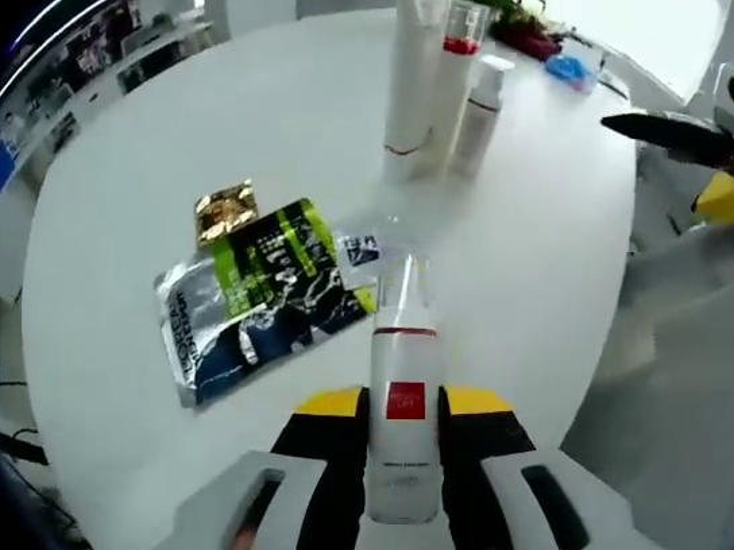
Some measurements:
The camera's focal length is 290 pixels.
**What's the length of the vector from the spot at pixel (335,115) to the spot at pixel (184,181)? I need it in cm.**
19.9 centimetres.

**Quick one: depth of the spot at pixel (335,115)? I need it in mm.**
316 millimetres.

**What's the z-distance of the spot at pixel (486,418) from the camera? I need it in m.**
0.075 metres.

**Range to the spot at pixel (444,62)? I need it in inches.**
6.8 inches.

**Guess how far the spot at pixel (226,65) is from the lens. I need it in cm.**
46.9 centimetres.

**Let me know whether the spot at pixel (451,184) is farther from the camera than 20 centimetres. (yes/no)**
Yes.

